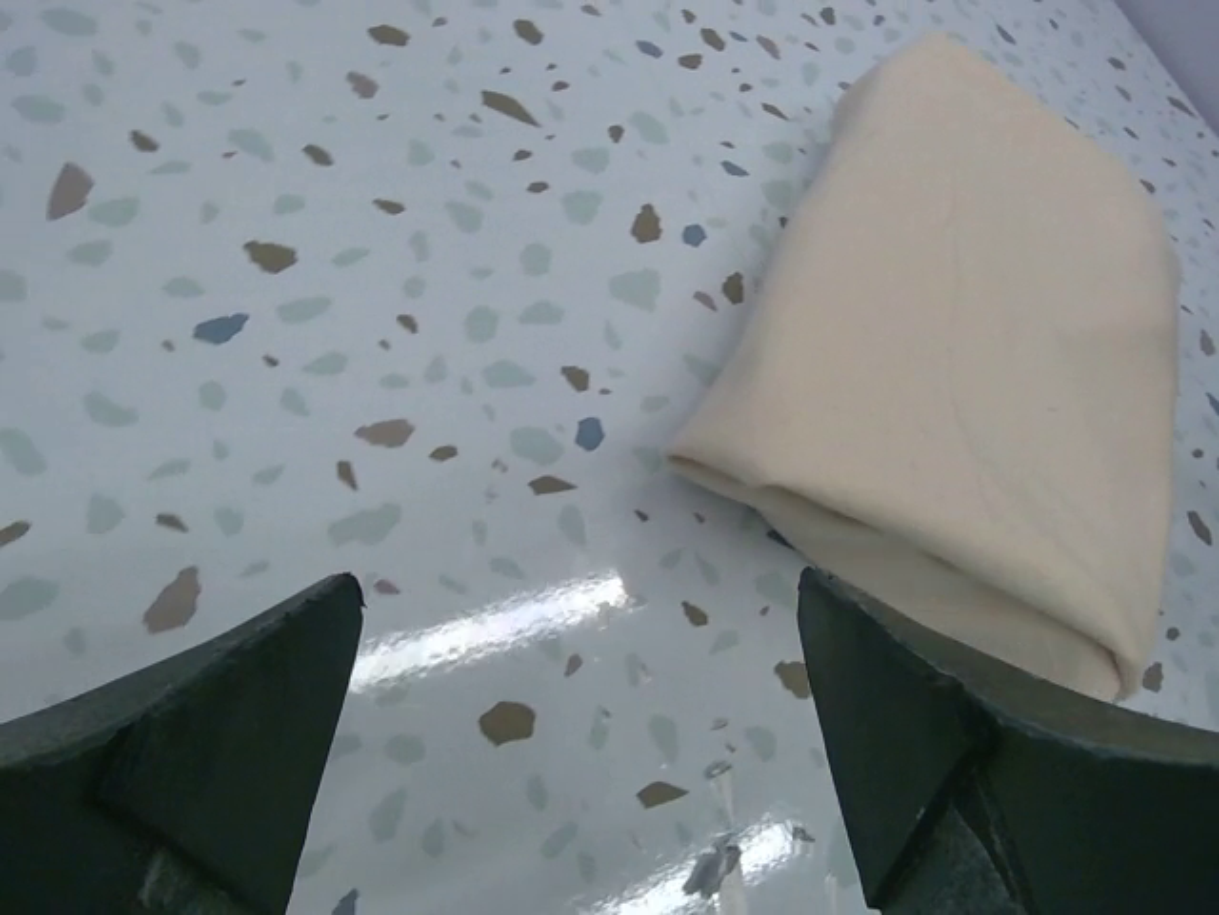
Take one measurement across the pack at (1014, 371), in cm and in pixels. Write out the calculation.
Real span ~ 18.8 cm
Endpoints: (775, 252), (1172, 450)
Span in the image = sqrt((1172 - 775)**2 + (450 - 252)**2) = 444 px
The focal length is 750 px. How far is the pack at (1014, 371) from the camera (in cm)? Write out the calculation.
Depth = focal length * real span / span in the image = 750 * 18.8 / 444 = 31.8 cm
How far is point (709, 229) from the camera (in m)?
0.38
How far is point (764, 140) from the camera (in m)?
0.42
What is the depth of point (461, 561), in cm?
26.9
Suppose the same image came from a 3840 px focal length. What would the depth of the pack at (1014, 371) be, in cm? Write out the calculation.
Depth = focal length * real span / span in the image = 3840 * 18.8 / 444 = 162.6 cm
